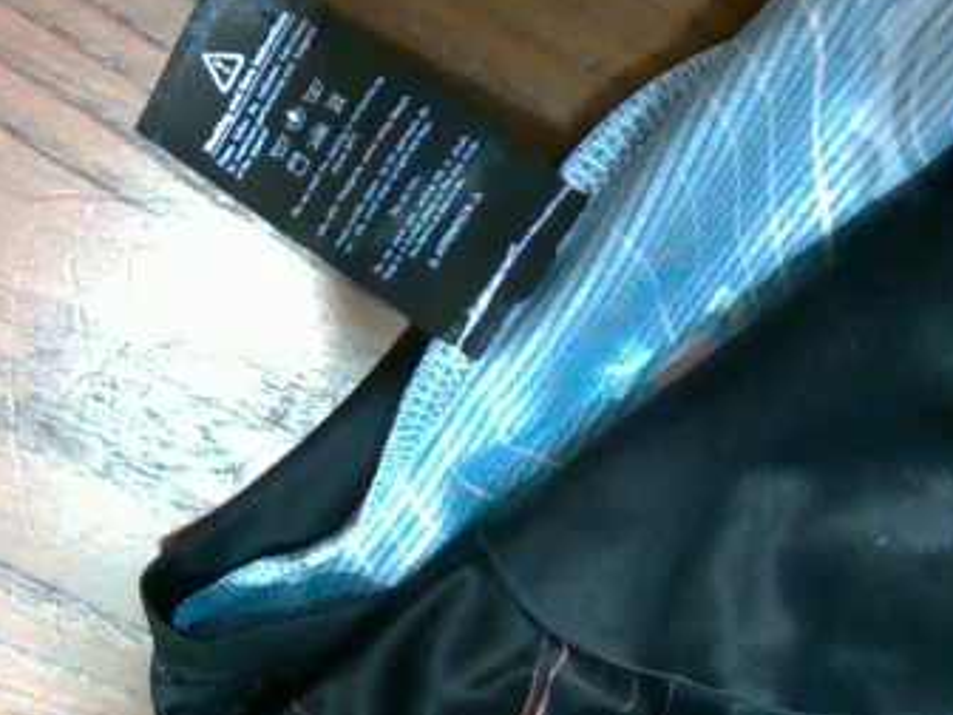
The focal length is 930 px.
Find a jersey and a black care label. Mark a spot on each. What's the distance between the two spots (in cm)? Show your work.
Jersey: pixel (846, 588), depth ≈ 17.3 cm
Black care label: pixel (350, 163), depth ≈ 13.2 cm
Difference in the image plane ≈ 10.8 cm
Depth difference = 17.3 − 13.2 = 4.1 cm
Total distance = √(difference in the image plane² + depth difference²) = √(10.8² + 4.1²) = 11.6 cm
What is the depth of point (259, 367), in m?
0.151
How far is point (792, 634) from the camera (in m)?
0.176
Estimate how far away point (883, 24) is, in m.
0.128
